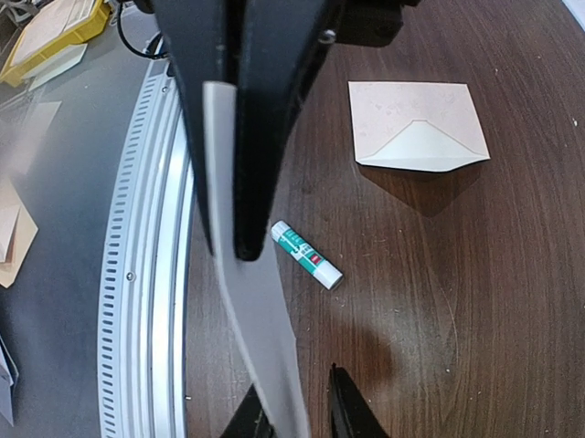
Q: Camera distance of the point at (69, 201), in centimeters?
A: 38.4 centimetres
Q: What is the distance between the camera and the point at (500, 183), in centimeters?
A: 30.1 centimetres
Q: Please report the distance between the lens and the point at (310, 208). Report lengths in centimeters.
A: 32.6 centimetres
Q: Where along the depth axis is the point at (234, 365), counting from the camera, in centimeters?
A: 28.9 centimetres
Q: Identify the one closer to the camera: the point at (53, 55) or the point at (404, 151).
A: the point at (404, 151)
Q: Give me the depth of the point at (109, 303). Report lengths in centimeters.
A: 32.6 centimetres
